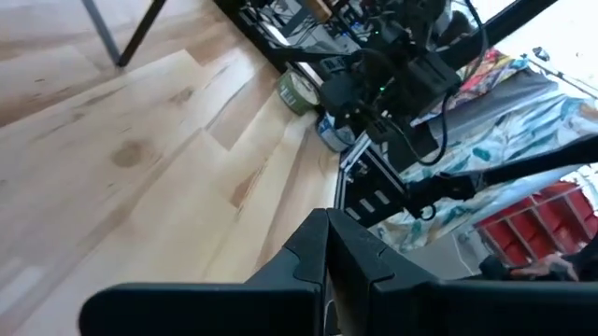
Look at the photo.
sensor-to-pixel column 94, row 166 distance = 23.7 centimeters
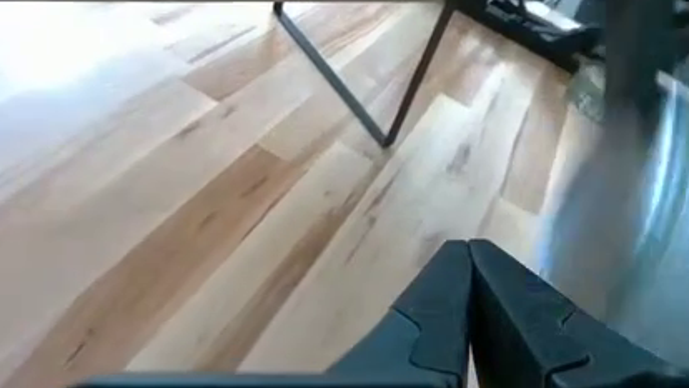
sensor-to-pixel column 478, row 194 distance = 44.2 centimeters
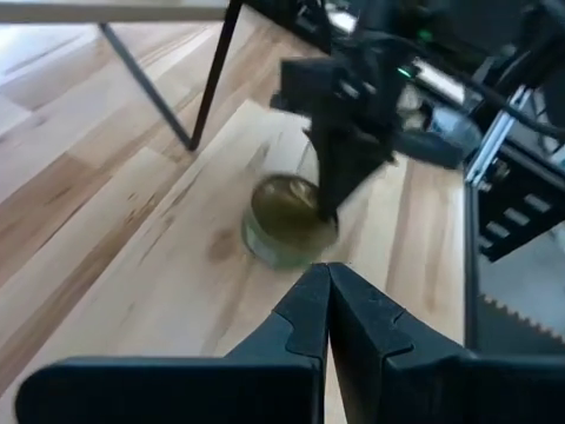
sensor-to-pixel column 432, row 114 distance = 56.4 centimeters
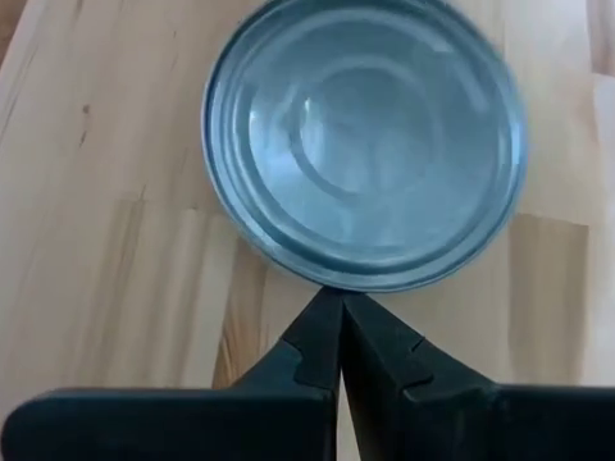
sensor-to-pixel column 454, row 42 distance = 12.3 centimeters
